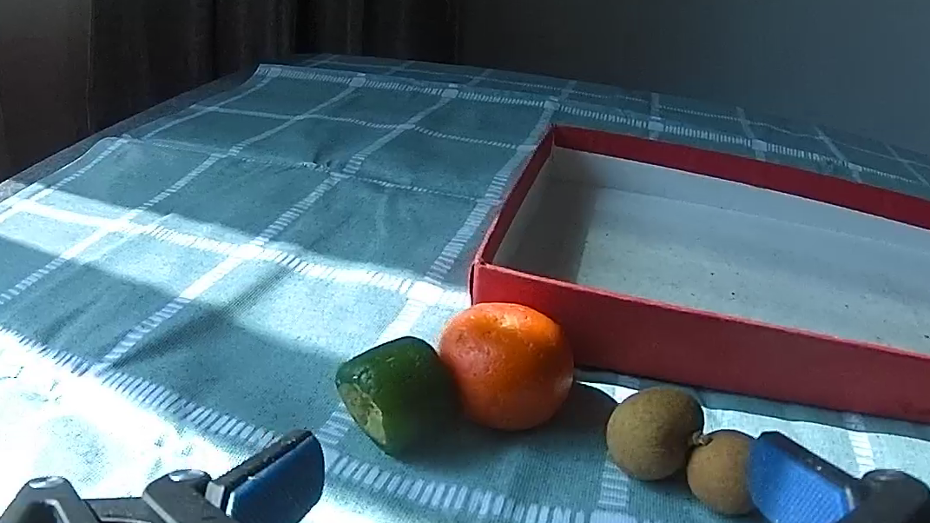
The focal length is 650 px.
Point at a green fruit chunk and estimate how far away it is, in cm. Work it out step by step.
Position in the image: (397, 392)
Endpoints: (374, 347), (424, 439)
Size in the image = √((424 − 374)² + (439 − 347)²) = 105 px
Physical size ≈ 3.1 cm
Distance = focal length × physical size ÷ size in the image = 650 × 3.1 ÷ 105 = 19.2 cm
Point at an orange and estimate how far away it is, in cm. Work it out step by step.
Position in the image: (508, 356)
Endpoints: (483, 303), (537, 425)
Size in the image = √((537 − 483)² + (425 − 303)²) = 133 px
Physical size ≈ 4.3 cm
Distance = focal length × physical size ÷ size in the image = 650 × 4.3 ÷ 133 = 21.0 cm
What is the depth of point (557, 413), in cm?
21.5
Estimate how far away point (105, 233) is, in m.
0.281
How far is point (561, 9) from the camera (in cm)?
125.5
